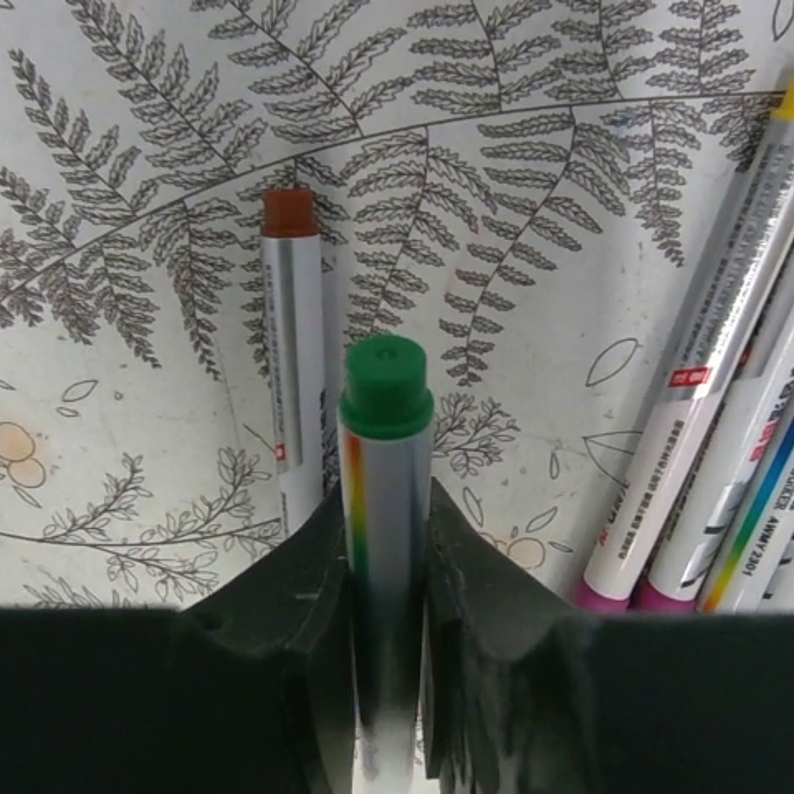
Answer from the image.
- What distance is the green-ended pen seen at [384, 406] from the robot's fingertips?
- 7.0 centimeters
